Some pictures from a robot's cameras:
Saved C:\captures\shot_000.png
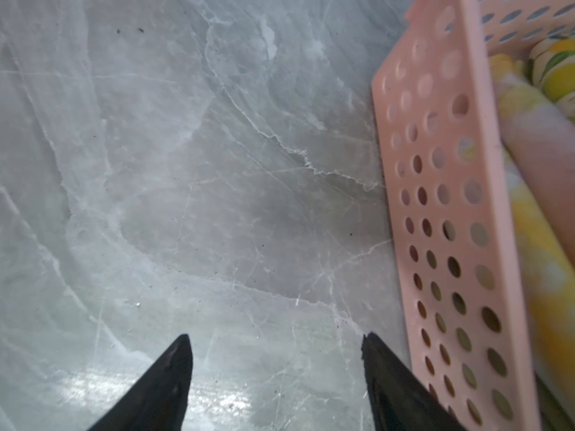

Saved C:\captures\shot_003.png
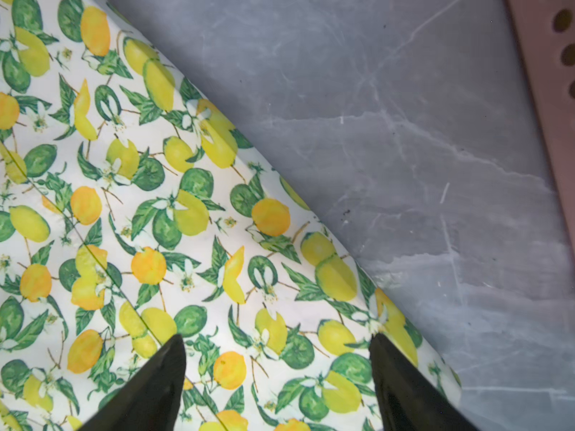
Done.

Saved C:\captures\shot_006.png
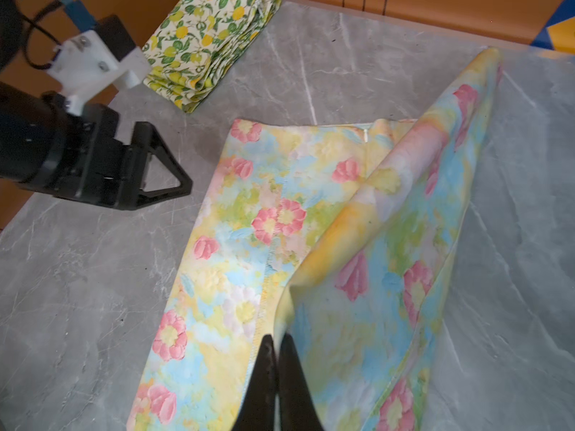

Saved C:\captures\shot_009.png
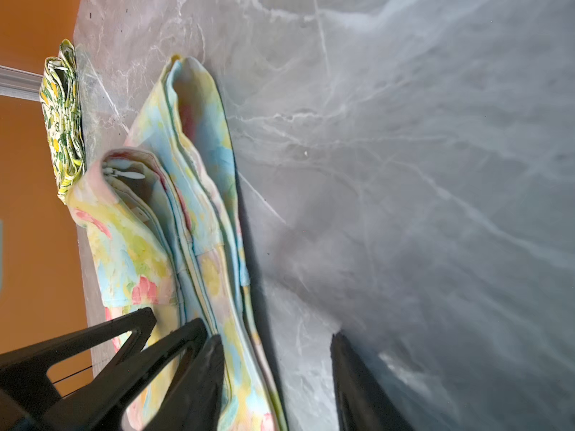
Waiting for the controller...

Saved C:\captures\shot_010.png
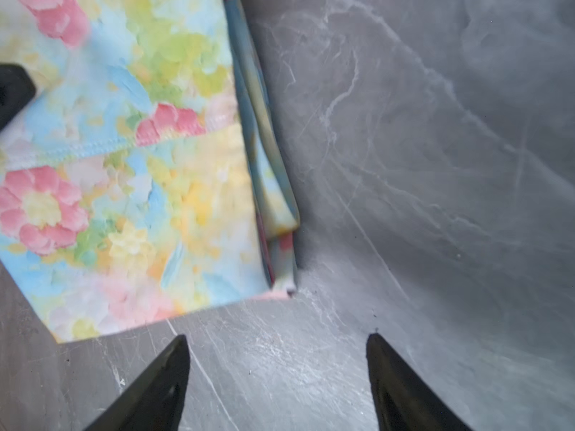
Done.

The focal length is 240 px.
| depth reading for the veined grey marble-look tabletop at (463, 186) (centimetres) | 12.0 |
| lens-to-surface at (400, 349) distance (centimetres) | 13.1 |
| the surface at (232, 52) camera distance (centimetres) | 13.5 |
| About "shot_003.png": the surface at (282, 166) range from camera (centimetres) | 14.5 |
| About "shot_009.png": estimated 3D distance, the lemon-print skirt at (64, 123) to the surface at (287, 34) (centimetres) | 48.4 |
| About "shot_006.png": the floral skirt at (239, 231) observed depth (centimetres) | 30.7 |
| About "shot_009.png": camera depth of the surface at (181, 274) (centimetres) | 16.7 |
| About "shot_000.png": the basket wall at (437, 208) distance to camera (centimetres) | 11.0 |
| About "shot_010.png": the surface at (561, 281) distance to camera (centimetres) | 10.6 |
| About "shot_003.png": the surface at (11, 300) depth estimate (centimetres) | 16.3 |
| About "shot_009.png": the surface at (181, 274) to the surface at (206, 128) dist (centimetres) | 9.5 |
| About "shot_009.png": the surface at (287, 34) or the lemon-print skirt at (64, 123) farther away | lemon-print skirt at (64, 123) |
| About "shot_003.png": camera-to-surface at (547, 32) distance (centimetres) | 11.9 |
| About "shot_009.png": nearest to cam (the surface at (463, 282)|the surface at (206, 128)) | surface at (463, 282) |
